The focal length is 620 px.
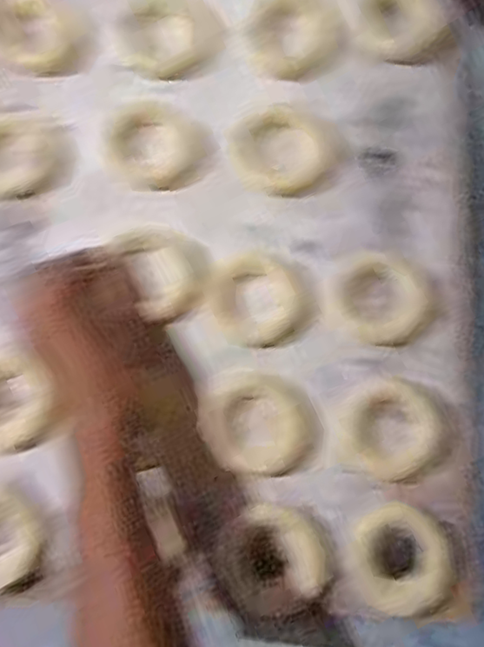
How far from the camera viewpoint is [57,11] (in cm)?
54.0

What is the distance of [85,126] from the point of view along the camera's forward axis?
528mm

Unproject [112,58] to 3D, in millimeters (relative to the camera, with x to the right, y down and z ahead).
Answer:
(-115, -235, 537)

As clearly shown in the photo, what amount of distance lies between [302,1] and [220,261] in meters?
0.239

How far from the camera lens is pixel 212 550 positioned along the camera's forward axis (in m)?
0.471

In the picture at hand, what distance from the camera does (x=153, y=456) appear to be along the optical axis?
471 mm

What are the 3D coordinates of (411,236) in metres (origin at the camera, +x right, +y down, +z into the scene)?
(0.136, -0.071, 0.489)

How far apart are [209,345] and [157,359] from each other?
0.134ft

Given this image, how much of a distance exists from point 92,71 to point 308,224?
0.239 meters

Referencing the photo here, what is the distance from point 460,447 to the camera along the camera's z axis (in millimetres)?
478

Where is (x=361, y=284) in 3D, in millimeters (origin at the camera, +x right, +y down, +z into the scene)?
(93, -31, 484)

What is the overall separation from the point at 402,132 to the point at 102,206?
255 millimetres

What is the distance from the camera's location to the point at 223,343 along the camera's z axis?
1.615 ft

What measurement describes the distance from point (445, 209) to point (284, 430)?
0.716 feet

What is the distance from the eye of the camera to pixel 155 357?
1.600ft

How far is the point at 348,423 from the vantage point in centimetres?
48.5

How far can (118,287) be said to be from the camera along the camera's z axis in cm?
49.3

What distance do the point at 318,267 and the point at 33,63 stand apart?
0.309 m
